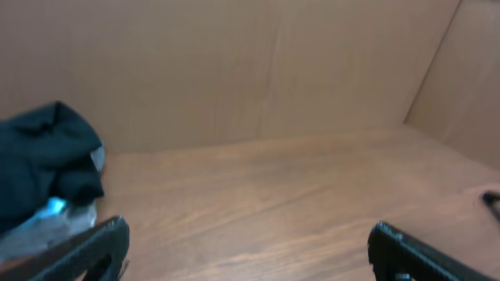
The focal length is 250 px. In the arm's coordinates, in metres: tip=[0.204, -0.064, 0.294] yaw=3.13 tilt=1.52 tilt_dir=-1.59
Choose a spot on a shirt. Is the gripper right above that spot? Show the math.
Shirt: pixel (43, 156)
Going straight down, the gripper lands: below the image
Gap right in the image ≈ -0.280 m
Gap up in the image ≈ 0.235 m
Image right, in the arm's axes = (cos(yaw), sin(yaw)) = (cos(3.13), sin(3.13)) = (-1.000, 0.012)
Image up, in the arm's axes = (-sin(yaw), cos(yaw)) = (-0.012, -1.000)
Move = gap right * image right + gap up * image up = -0.280 * (-1.000, 0.012) + 0.235 * (-0.012, -1.000) = (0.277, -0.238) m
Goal = tip + move = (0.204, -0.064) + (0.277, -0.238) = (0.481, -0.302) m
Length of the move = sqrt(0.277^2 + (-0.238)^2) = 0.365 m
Lined up (within 0.02 m)? 0.365 >= 0.02, so no
